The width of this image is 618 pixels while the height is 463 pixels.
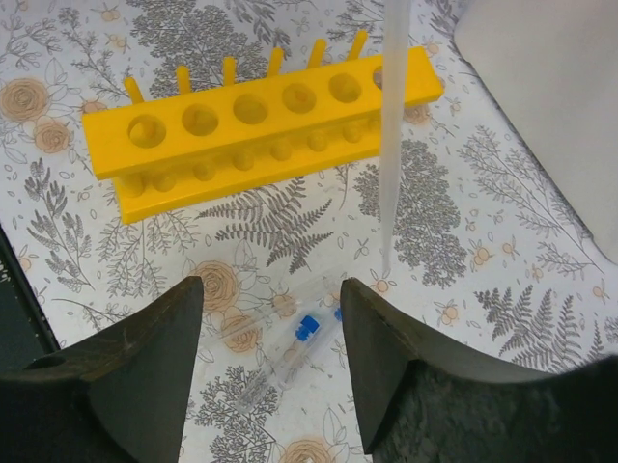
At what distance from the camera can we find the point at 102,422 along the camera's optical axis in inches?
2.44

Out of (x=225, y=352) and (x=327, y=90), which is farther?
(x=225, y=352)

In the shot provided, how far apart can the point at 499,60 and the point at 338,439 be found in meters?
0.34

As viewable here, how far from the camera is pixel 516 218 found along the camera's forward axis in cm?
38.2

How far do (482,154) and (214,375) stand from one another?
29.9cm

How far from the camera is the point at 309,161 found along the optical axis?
33.9 cm

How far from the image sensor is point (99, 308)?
11.42 inches

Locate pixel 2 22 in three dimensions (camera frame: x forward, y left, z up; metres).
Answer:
(0.328, 0.257, 0.176)

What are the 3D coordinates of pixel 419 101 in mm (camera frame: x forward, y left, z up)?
(287, -73, 87)

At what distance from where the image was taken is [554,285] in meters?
0.37

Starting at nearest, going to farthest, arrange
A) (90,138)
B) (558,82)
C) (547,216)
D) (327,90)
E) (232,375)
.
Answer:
(90,138) → (327,90) → (232,375) → (558,82) → (547,216)

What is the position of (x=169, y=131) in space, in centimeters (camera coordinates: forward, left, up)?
(23.9, 8.2, 5.9)

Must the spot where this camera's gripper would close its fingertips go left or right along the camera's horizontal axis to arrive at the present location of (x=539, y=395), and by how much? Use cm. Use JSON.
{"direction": "right", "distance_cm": 3.8}

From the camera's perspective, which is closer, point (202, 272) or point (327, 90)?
point (327, 90)

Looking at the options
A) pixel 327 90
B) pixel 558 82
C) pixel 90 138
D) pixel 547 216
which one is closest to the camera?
pixel 90 138

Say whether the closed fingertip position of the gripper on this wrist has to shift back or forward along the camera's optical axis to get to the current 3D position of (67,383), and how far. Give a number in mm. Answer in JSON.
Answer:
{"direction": "back", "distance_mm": 96}

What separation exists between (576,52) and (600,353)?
24.1cm

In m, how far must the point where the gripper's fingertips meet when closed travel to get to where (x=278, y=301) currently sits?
0.17

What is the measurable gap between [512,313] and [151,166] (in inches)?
12.02

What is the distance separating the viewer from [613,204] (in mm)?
354

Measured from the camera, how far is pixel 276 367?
0.995 ft

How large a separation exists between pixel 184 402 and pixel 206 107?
182mm

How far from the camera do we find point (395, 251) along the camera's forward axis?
0.35 metres

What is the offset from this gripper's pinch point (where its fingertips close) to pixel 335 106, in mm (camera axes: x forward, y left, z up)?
(119, -30, 99)

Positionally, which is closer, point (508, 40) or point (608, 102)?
point (608, 102)

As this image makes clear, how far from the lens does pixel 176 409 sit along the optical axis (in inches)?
4.31

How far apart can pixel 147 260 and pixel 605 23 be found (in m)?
0.35
